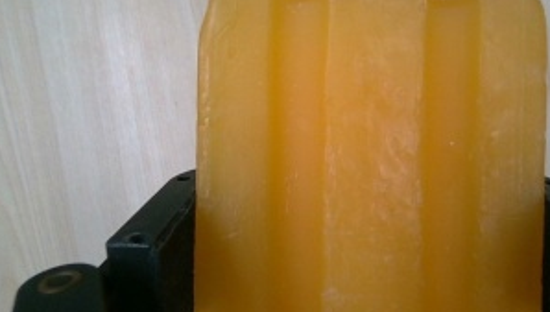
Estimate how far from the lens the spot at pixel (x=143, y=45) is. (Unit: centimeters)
22.0
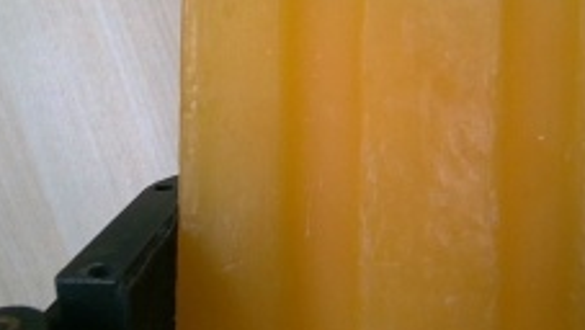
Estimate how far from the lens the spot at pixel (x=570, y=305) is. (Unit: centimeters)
7.1
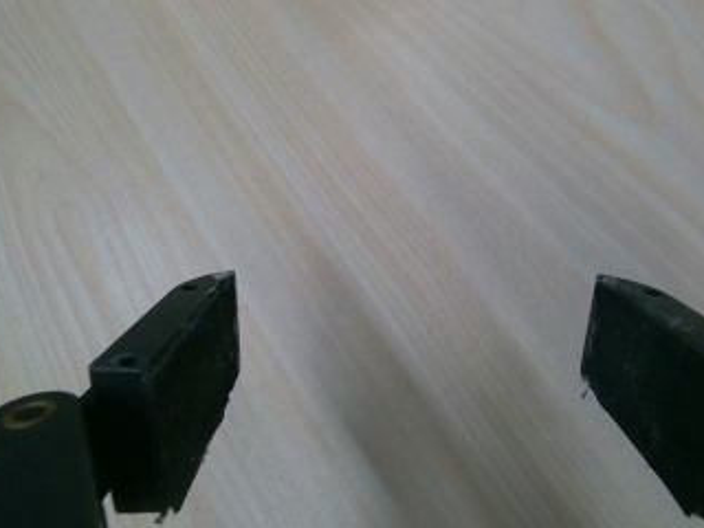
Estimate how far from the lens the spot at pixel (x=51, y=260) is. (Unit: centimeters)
15.8
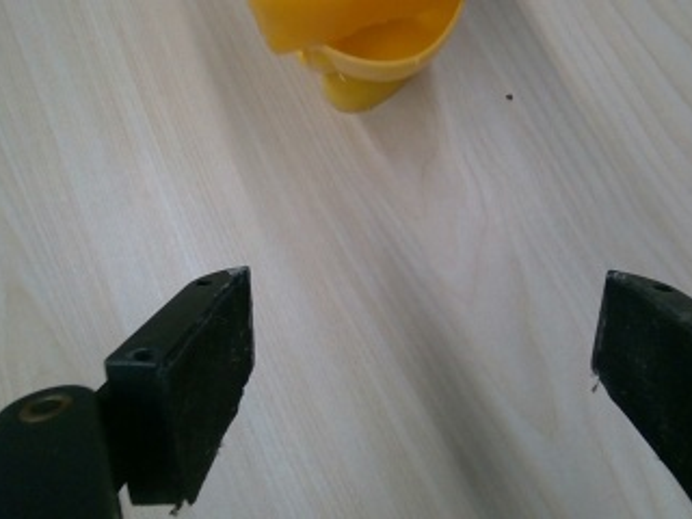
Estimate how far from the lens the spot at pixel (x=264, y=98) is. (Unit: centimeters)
20.4
